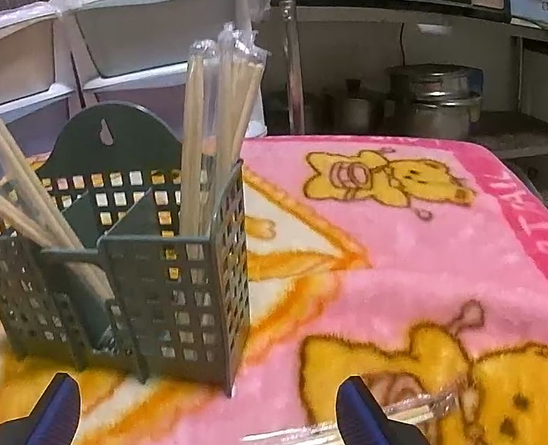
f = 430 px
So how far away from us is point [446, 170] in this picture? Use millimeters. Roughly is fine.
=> 540 mm
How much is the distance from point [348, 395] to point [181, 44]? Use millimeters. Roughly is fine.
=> 748 mm
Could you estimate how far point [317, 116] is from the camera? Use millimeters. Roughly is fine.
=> 1124 mm
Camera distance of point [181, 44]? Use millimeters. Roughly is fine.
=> 725 mm
